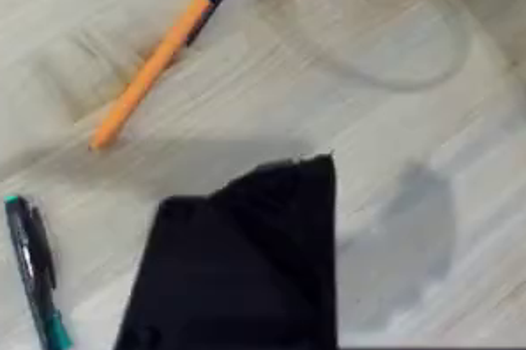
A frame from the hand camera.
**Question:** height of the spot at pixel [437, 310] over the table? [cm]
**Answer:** 0.0 cm.

